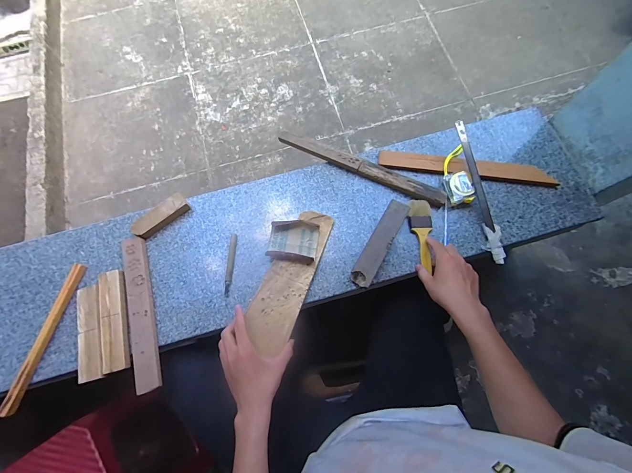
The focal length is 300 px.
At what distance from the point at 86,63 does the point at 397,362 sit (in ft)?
7.925

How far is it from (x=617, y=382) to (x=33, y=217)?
2.540 meters

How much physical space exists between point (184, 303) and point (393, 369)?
483 millimetres

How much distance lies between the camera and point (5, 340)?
0.602 metres

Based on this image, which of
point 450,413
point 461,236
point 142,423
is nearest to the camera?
point 450,413

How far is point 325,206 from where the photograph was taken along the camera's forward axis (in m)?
0.673

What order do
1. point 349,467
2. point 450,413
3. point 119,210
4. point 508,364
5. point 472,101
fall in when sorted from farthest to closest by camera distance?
1. point 472,101
2. point 119,210
3. point 450,413
4. point 508,364
5. point 349,467

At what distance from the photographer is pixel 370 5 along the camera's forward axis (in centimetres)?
207.0

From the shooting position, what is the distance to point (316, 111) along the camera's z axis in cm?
176.7

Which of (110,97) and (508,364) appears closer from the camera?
(508,364)

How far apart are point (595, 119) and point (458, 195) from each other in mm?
317

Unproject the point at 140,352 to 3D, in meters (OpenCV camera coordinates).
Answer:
(-0.333, 0.220, 0.575)

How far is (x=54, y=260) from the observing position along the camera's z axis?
2.124ft

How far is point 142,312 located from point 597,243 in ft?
5.469

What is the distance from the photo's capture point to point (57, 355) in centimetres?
59.2

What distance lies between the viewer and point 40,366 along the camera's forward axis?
1.916ft

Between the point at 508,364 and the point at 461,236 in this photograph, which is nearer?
the point at 508,364

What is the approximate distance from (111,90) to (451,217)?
2.066 m

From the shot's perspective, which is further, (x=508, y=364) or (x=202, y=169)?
(x=202, y=169)

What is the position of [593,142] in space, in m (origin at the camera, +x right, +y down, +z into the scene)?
(0.581, -0.196, 0.635)

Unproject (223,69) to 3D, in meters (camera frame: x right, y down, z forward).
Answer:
(-0.566, -1.023, 1.861)

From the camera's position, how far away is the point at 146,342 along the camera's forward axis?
1.907 ft

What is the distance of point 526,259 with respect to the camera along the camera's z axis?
1.245 metres
